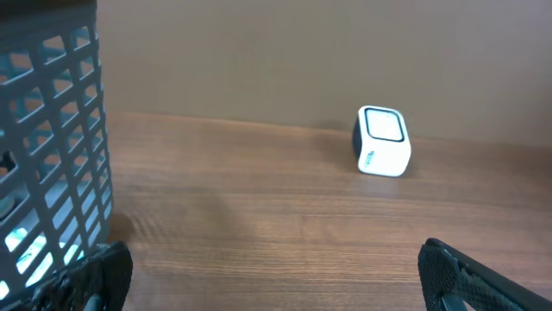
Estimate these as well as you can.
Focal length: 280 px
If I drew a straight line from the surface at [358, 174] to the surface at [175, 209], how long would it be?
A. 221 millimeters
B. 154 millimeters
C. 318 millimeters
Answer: C
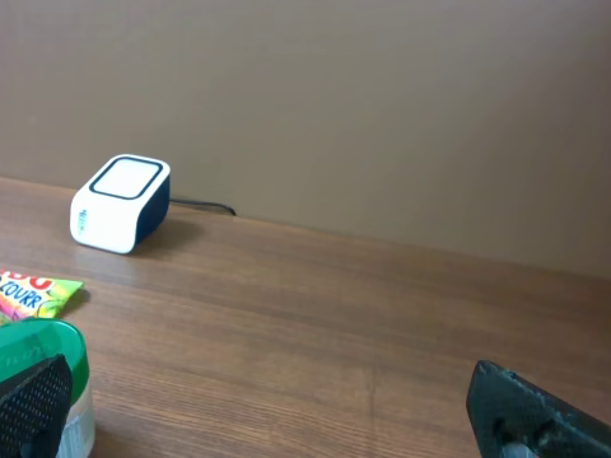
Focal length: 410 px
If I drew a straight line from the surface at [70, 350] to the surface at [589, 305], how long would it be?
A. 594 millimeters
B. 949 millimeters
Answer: A
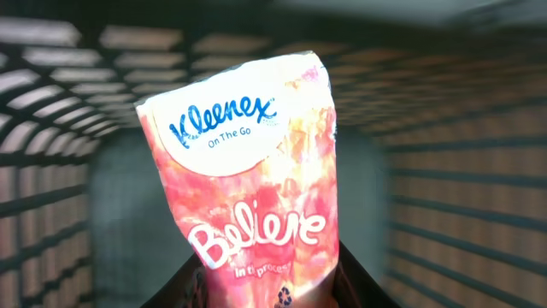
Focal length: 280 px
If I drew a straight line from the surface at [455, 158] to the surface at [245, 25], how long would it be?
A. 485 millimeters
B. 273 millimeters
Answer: B
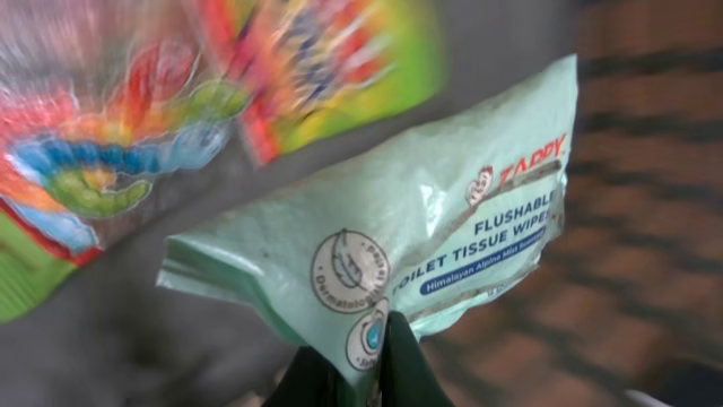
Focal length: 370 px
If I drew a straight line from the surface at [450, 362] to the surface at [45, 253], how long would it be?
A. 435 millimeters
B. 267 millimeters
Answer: B
